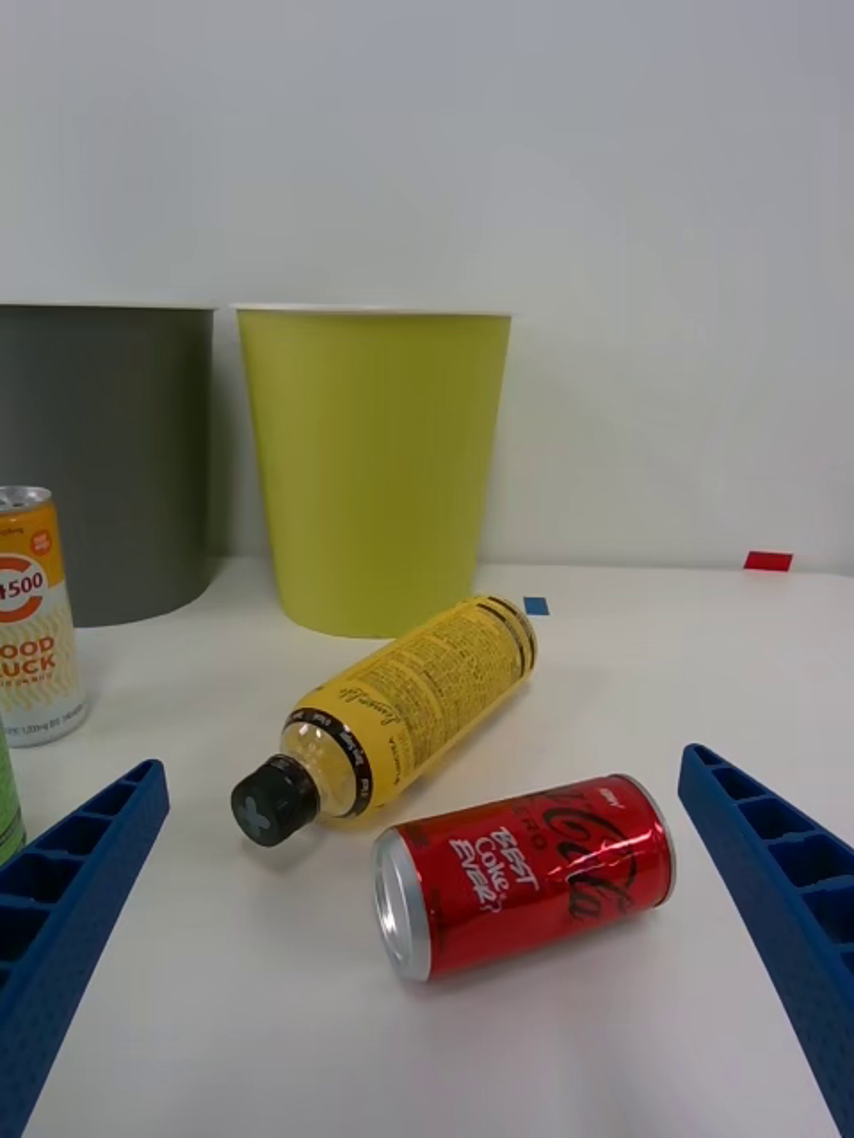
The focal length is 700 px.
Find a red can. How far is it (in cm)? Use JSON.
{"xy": [523, 875], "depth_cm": 24.0}
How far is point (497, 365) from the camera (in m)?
0.48
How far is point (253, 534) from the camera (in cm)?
65.7
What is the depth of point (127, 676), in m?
0.45
